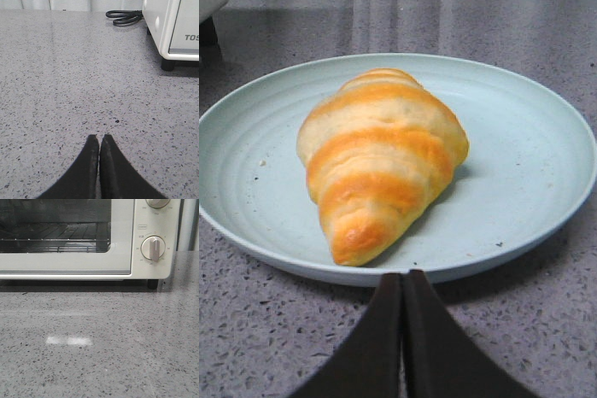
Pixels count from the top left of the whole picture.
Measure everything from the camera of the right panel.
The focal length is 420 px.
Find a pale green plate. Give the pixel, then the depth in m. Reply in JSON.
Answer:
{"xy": [532, 190], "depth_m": 0.214}

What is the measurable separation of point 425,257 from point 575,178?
0.271 ft

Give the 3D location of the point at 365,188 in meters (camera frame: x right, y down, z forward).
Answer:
(-0.013, -0.004, 0.173)

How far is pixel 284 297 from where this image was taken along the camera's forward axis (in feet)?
0.56

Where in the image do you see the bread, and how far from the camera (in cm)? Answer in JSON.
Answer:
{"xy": [379, 160], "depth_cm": 17.8}

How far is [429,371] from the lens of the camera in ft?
0.23

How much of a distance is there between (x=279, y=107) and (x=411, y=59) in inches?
3.86

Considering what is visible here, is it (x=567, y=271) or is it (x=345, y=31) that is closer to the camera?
(x=567, y=271)

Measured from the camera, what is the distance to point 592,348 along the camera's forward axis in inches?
5.92

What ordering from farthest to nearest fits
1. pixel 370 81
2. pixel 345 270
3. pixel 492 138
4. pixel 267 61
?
pixel 267 61 → pixel 492 138 → pixel 370 81 → pixel 345 270

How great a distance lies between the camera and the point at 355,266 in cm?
17.3

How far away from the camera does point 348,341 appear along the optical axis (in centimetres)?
8.1

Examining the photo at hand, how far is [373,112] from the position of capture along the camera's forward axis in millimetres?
187

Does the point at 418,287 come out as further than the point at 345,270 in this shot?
No

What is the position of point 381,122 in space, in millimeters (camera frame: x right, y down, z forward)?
(-7, -34, 186)

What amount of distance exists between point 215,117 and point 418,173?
12.3 cm

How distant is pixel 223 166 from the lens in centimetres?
22.4

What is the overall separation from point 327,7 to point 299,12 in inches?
1.44

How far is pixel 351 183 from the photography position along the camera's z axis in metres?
0.17
